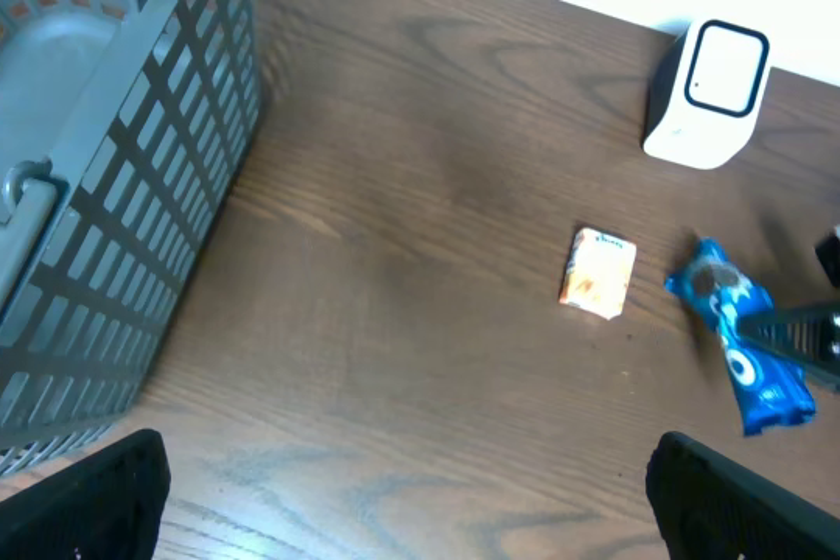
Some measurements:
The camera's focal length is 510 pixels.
[request] Determine the axial distance between the fingertips and the blue packet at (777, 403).
Options: 1674 millimetres | 240 millimetres | 459 millimetres | 876 millimetres
[reply] 240 millimetres
[request] For alignment with the blue packet, is a left correction of the hand required?
Options: No | Yes
[reply] No
